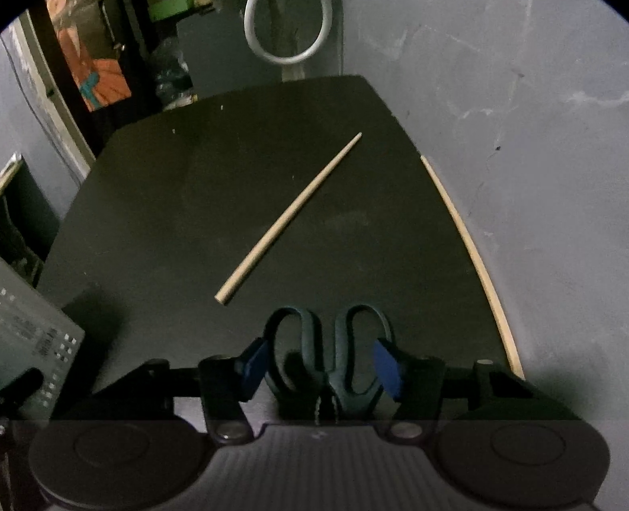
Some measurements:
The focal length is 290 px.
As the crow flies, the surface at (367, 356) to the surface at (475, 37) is 23.3 cm.
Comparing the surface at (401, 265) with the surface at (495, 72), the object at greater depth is the surface at (401, 265).
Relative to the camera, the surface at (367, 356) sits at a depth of 17.7 cm.
